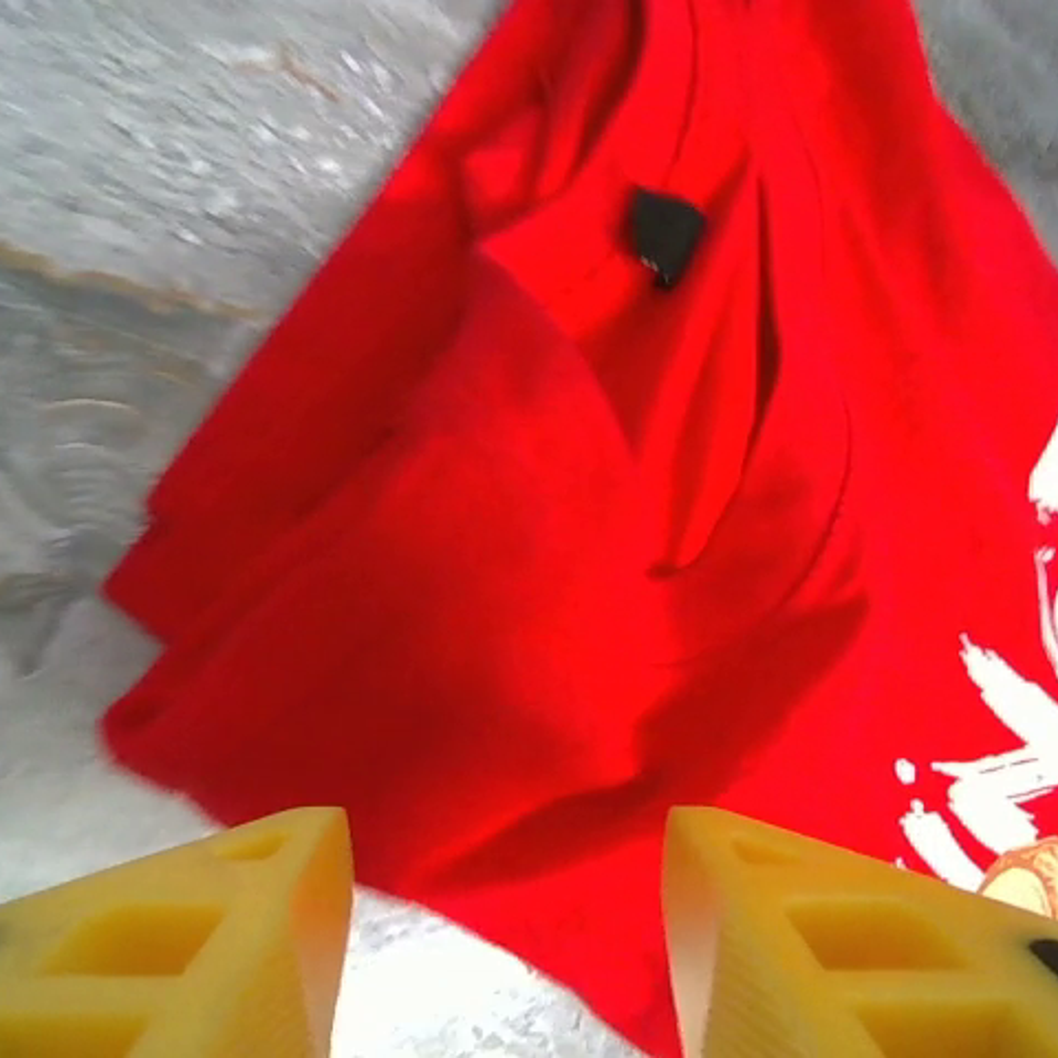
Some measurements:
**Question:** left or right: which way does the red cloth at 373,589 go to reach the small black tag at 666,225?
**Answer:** right

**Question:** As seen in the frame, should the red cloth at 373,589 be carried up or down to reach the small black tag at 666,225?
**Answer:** up

